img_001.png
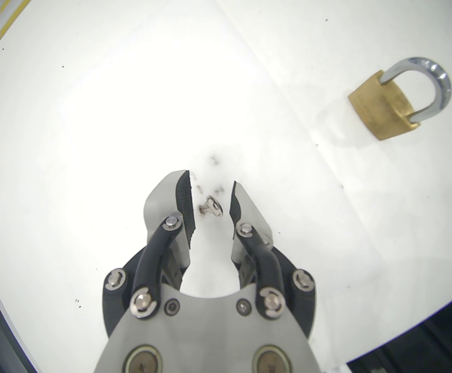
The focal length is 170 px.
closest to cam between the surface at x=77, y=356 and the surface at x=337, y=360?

surface at x=337, y=360

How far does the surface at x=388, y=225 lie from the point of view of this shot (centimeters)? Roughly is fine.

13

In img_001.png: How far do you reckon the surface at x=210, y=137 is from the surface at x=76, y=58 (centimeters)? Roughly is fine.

18

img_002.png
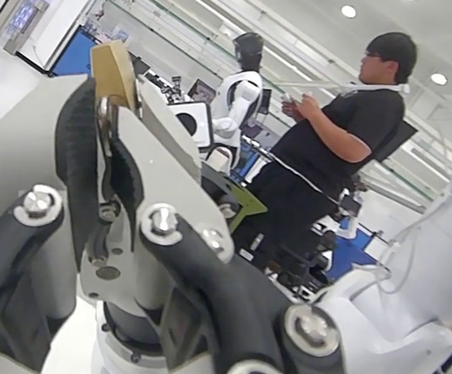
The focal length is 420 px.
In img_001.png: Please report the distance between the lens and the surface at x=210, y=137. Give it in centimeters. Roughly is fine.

15

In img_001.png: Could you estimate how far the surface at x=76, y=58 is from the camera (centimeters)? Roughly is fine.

17

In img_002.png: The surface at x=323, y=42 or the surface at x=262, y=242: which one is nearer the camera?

surface at x=262, y=242

